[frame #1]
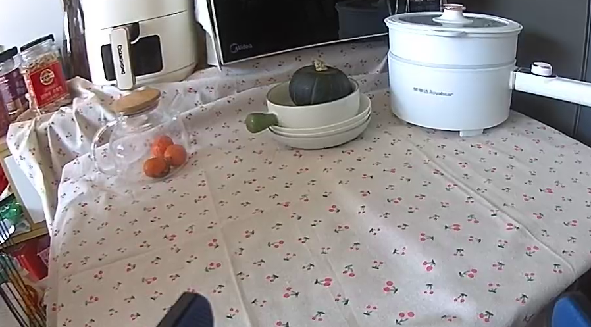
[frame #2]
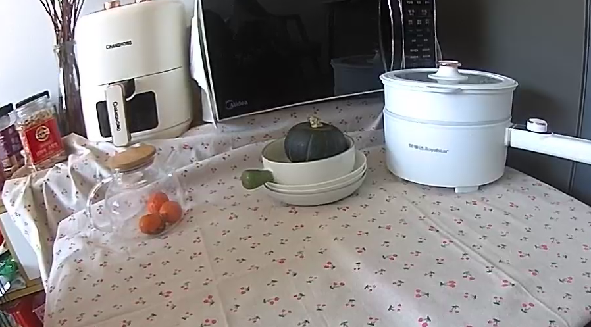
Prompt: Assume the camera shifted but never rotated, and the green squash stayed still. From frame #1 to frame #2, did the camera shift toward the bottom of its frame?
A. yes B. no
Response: B

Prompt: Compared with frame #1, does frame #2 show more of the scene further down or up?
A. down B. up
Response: B

